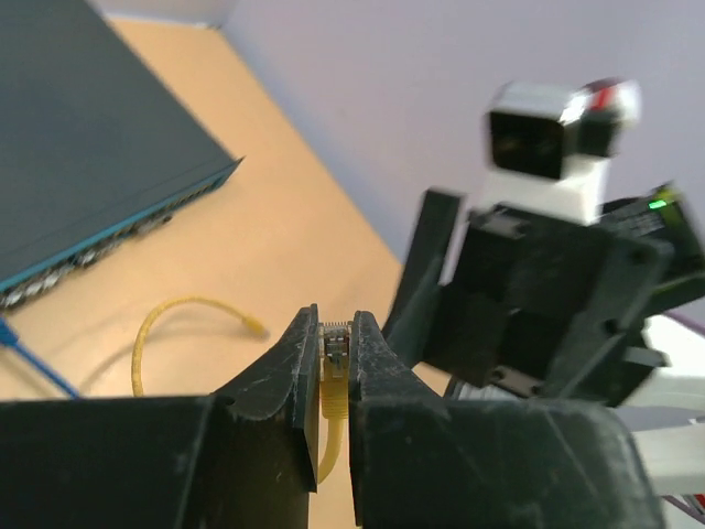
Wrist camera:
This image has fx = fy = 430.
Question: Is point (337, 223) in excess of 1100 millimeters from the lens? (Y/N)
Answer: N.

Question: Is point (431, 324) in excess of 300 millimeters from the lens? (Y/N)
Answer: N.

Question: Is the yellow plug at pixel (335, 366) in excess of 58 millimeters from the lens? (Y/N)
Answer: Y.

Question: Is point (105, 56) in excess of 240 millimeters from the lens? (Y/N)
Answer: Y.

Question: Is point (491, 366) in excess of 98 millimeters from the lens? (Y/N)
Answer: Y.

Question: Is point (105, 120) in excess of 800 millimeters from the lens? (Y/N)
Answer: N.

